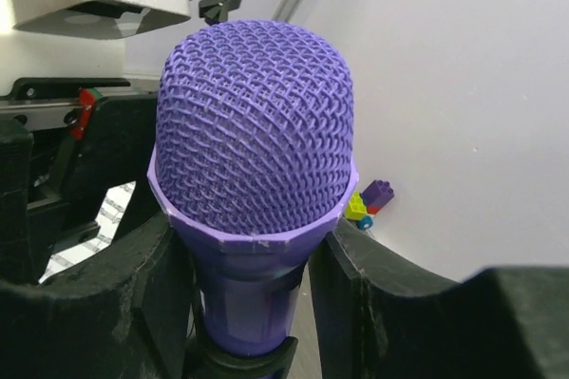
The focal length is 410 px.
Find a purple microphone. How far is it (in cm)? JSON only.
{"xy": [252, 174], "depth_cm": 8.5}
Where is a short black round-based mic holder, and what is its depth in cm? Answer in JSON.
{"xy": [201, 354], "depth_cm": 14.6}
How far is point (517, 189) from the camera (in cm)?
58.5
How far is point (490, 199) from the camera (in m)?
0.61
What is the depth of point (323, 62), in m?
0.09
